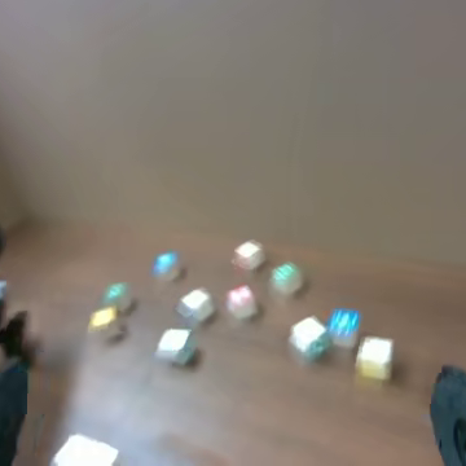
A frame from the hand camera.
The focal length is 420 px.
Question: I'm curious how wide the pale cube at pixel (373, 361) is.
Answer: About 1.3 inches

